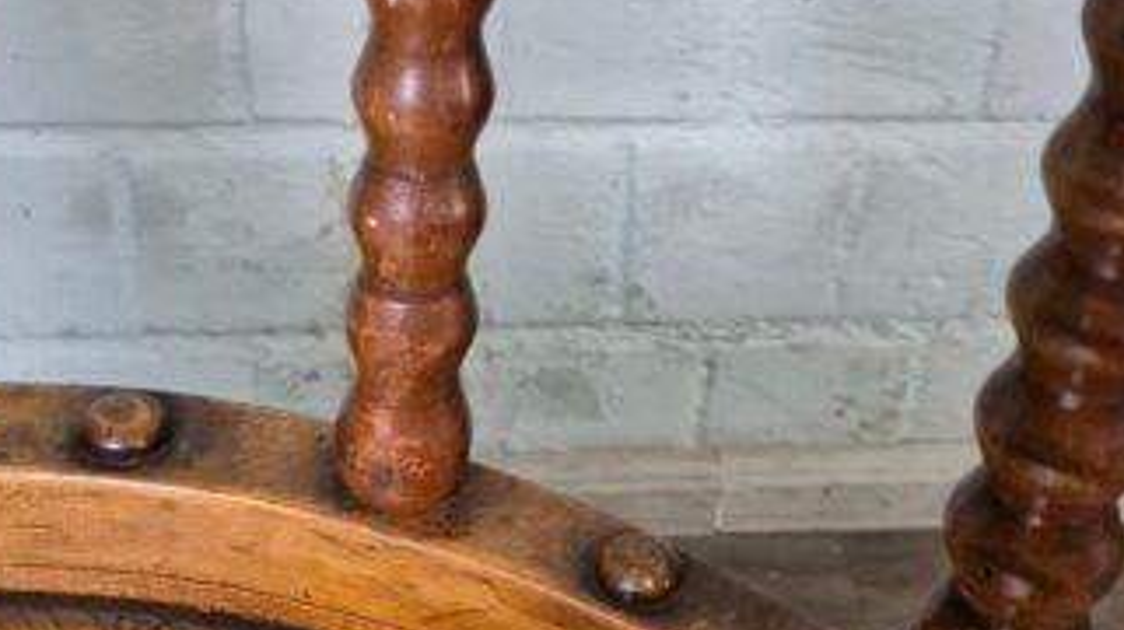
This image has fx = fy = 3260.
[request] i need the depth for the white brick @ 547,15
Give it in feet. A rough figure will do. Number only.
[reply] 5
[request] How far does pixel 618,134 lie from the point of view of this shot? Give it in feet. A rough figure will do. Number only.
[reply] 5
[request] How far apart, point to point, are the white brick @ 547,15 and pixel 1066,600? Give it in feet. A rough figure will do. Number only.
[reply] 2
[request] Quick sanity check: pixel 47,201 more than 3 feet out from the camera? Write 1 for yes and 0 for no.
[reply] 1
